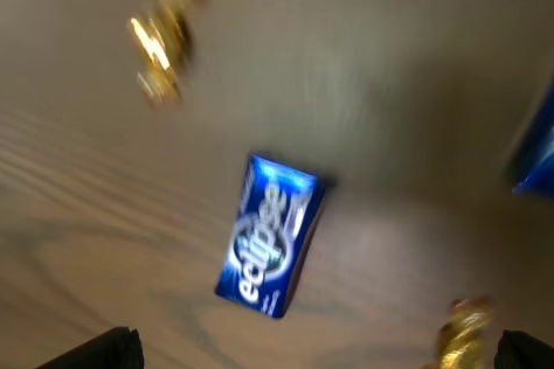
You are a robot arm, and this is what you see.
Horizontally in the image, which side of the gripper is the blue mint packet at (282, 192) on?
Left.
Down or up in the picture: which way must the blue mint packet go to end up at the gold candy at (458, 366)?
Down.
If the robot picked up the blue mint packet, which horizontal direction would it need to carry it to reach the gold candy?
Right.
